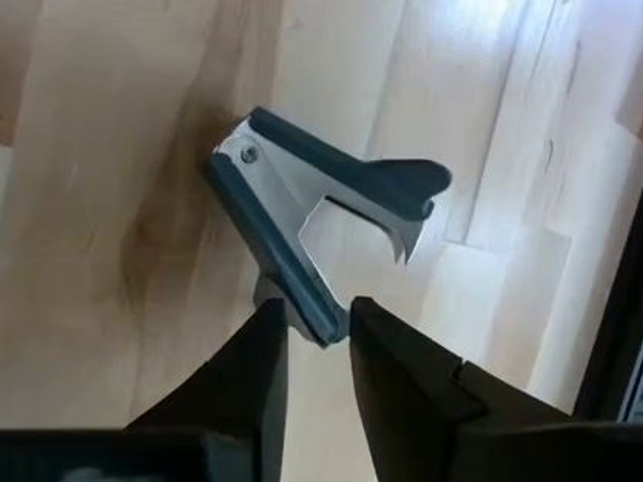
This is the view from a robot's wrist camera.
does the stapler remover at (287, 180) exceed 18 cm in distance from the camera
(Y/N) N
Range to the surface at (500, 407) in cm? 6.5 cm
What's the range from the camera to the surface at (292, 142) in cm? 11.6 cm
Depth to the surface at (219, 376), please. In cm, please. 7.0 cm
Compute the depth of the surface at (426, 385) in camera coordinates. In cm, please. 7.1 cm
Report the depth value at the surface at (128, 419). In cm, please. 12.0 cm
